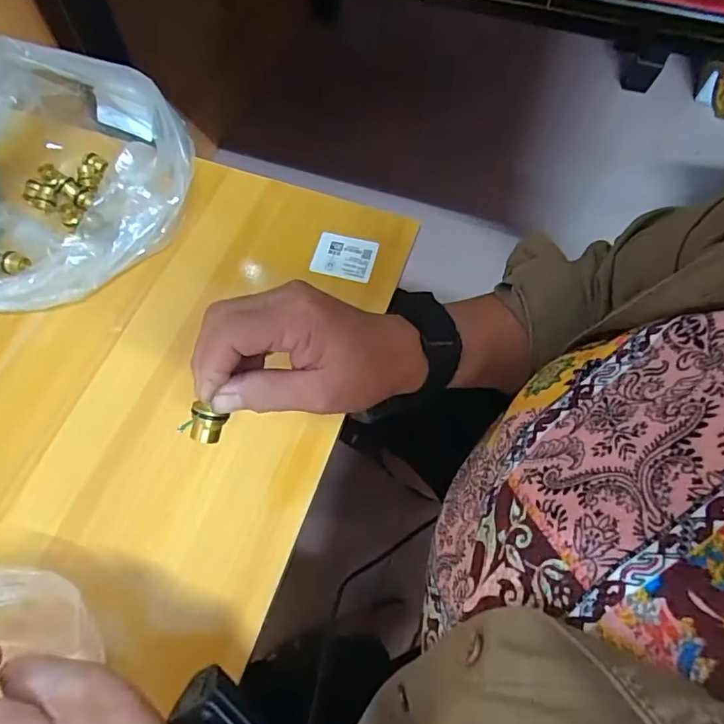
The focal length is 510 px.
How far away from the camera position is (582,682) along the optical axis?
17.7cm

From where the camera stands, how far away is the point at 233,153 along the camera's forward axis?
3.988 ft

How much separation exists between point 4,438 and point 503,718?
16.94 inches

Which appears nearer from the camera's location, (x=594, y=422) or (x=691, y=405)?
(x=691, y=405)

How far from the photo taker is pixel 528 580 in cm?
21.2

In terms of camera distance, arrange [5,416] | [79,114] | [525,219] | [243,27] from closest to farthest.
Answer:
[5,416] < [79,114] < [243,27] < [525,219]

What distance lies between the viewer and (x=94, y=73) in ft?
1.485

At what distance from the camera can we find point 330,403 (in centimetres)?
28.0

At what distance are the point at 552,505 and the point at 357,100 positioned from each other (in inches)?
46.40

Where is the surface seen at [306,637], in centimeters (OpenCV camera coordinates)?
(-8.5, 41.2, 80.6)

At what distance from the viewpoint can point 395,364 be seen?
0.986 ft

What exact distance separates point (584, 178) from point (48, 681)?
5.580 ft

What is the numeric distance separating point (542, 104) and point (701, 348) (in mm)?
1318

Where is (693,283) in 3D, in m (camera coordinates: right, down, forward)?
(0.134, -0.032, 0.208)

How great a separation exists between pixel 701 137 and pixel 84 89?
1.626 m

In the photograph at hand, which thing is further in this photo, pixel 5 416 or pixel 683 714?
pixel 5 416

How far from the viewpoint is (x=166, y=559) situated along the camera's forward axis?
39.0 centimetres

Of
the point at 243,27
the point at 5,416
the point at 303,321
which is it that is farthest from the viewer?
the point at 243,27

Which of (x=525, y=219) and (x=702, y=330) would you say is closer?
(x=702, y=330)

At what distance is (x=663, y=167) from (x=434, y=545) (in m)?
1.630

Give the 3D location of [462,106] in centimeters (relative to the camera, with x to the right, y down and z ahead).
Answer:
(25.4, -65.1, 126.6)

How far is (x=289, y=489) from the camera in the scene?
0.408 metres

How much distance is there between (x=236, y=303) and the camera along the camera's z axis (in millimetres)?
278
